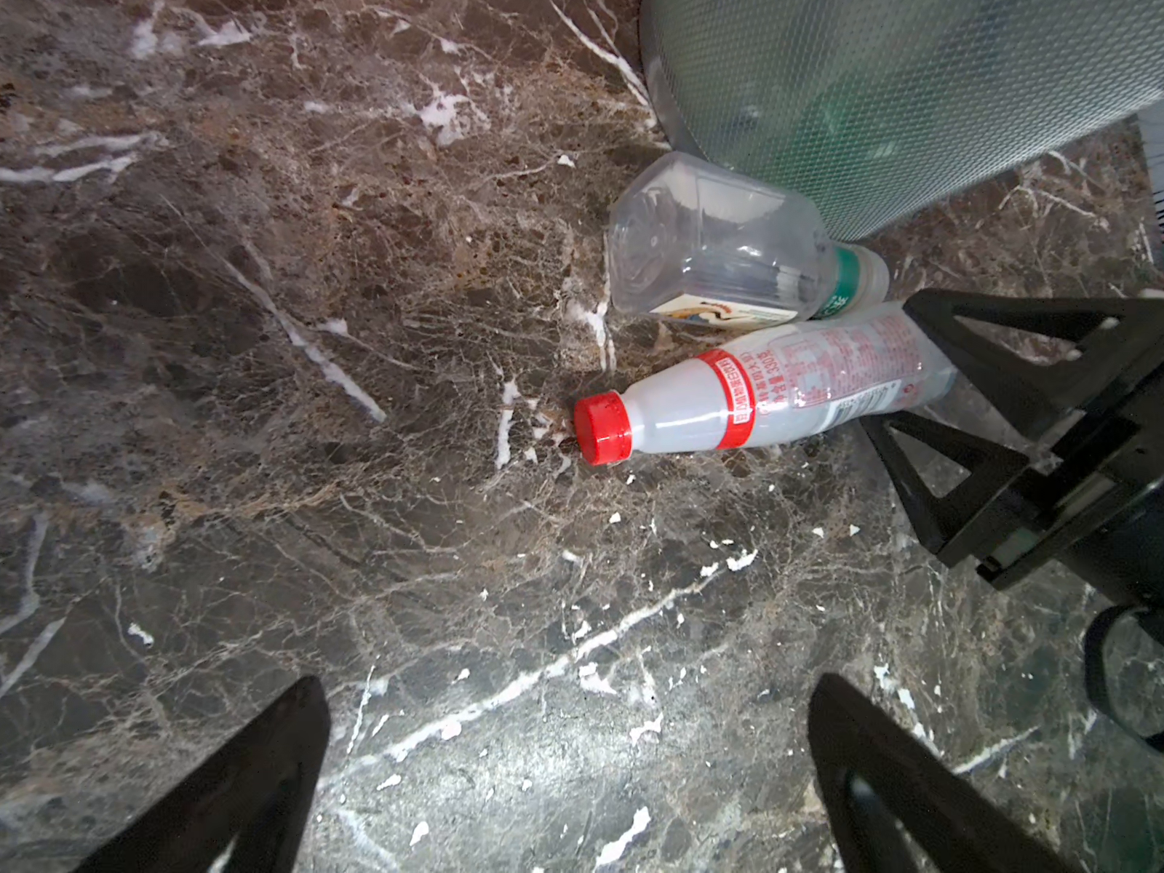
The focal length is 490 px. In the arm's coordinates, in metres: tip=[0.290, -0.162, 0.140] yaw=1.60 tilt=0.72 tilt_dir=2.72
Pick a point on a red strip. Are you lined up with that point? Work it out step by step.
Red strip: at (740, 404)
Going straight down, the gripper lands at: (452, 600)
Gap right in the picture ≈ 0.119 m
Gap up in the picture ≈ 0.080 m
Picture right, in the arm's axes = (cos(yaw), sin(yaw)) = (cos(1.60), sin(1.60)) = (-0.029, 1.000)
Picture up, in the arm's axes = (-sin(yaw), cos(yaw)) = (-1.000, -0.029)
Move = gap right · picture right + gap up · picture up = 0.119 · (-0.029, 1.000) + 0.080 · (-1.000, -0.029) = (-0.083, 0.117) m
Target = tip + move = (0.290, -0.162) + (-0.083, 0.117) = (0.207, -0.045) m
Distance to move = √((-0.083)² + 0.117²) = 0.143 m
Lined up (within 0.02 m)? 0.143 ≥ 0.02, so no
